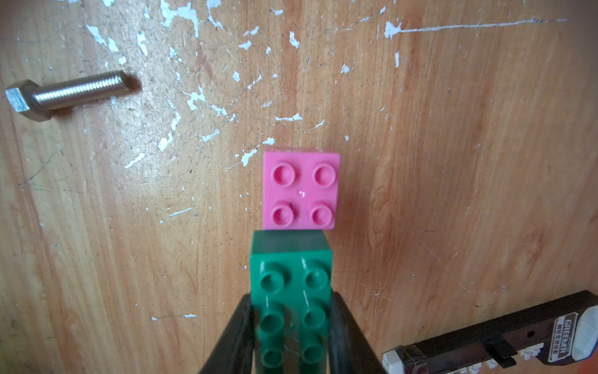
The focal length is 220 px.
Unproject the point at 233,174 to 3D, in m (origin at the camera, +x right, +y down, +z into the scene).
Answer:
(-0.056, -0.010, 0.182)

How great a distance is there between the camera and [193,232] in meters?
0.191

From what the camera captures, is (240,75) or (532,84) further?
(532,84)

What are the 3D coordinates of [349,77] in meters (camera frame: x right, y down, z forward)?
(0.041, -0.082, 0.174)

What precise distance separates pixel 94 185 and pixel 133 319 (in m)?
0.128

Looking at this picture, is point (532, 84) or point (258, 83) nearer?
point (258, 83)

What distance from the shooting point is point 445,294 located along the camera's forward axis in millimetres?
257

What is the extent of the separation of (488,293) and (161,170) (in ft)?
1.225

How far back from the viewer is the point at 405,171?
20.5 cm

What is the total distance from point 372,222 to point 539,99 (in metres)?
0.185

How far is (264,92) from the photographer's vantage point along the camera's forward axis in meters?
0.167

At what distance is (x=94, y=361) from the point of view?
0.704ft

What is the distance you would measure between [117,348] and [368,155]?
0.303 m

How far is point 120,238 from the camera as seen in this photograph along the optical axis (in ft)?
0.601

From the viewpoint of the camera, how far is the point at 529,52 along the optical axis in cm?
19.1

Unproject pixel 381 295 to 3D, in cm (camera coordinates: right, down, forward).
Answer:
(9.0, 11.1, 24.3)

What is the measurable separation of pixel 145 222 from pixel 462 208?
30.3 centimetres

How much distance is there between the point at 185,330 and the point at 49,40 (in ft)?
0.816

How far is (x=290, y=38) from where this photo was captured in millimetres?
160

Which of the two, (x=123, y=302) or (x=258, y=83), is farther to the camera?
(x=123, y=302)

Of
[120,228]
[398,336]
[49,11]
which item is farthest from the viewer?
[398,336]

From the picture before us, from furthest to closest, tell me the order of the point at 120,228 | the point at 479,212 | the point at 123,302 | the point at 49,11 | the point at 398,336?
the point at 398,336, the point at 479,212, the point at 123,302, the point at 120,228, the point at 49,11

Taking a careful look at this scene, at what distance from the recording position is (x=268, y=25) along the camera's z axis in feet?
0.509
